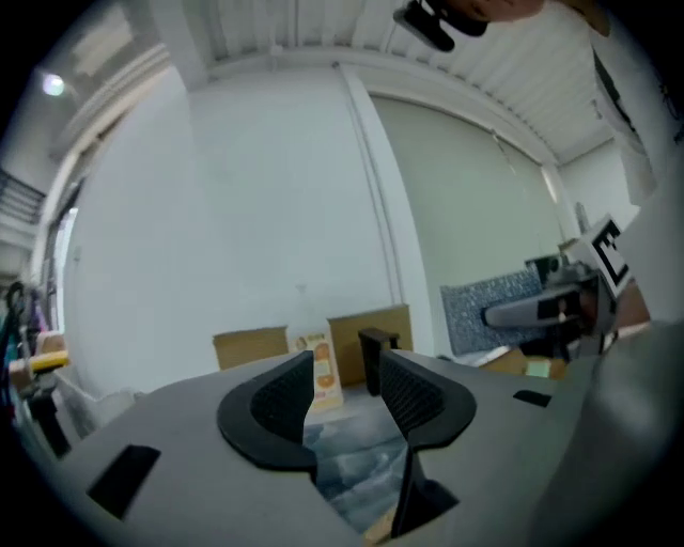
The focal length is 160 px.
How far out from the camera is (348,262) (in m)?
0.49

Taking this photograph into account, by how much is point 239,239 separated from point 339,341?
425mm

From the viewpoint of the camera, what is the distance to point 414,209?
0.77 meters

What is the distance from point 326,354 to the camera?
31.8 centimetres

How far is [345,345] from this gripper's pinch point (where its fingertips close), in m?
0.34

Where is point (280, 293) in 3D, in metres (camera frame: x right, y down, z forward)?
(-0.187, 0.059, 0.445)

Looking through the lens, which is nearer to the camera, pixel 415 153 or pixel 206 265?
pixel 206 265

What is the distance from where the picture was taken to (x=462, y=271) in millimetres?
780

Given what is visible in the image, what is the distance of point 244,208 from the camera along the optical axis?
459mm

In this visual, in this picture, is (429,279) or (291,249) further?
(429,279)

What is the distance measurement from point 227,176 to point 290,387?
701mm

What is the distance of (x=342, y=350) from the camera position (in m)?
0.41

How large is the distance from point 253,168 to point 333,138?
34.5 cm

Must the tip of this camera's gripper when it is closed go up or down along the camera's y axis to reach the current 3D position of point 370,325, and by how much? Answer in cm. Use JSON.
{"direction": "down", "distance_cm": 9.5}

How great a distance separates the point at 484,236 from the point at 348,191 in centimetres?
94.5

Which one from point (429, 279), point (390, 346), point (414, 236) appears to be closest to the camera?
point (390, 346)

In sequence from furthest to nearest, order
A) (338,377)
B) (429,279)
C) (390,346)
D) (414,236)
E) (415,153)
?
(415,153)
(429,279)
(414,236)
(390,346)
(338,377)

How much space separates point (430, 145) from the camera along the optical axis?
870 millimetres

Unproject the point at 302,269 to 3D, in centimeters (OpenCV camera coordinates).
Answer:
(-12.5, -0.9, 46.5)

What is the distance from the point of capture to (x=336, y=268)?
0.48m

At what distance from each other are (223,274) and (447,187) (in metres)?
1.21

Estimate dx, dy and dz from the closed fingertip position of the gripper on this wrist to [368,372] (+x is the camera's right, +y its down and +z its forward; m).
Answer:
(0.046, 0.185, 0.239)

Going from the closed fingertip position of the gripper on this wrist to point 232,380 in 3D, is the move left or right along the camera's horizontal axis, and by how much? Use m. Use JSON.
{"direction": "left", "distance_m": 0.049}

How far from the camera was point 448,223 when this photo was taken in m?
0.80

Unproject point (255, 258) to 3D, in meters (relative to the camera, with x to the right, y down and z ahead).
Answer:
(-0.268, -0.045, 0.446)

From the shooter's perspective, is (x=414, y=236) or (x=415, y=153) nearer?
(x=414, y=236)

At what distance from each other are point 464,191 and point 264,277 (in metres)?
1.23
